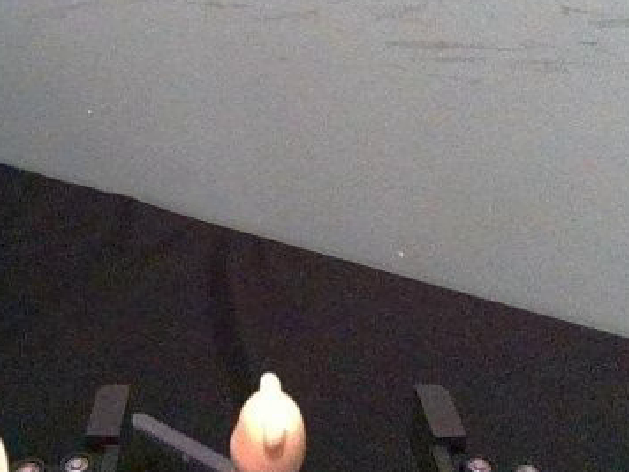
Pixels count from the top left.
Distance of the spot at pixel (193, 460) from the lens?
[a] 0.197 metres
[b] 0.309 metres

a

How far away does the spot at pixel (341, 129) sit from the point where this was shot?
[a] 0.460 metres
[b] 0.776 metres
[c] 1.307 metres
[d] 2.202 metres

a

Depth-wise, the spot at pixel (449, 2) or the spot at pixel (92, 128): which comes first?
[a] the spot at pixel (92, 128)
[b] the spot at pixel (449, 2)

b

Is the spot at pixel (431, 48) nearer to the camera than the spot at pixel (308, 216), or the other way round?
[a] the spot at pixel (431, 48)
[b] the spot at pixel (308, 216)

a

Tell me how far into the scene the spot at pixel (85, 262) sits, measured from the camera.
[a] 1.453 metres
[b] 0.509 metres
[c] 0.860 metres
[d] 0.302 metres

b

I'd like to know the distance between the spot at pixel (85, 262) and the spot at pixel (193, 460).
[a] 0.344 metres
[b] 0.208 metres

a

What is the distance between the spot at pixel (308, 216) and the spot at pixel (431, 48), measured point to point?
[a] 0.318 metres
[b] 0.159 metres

b

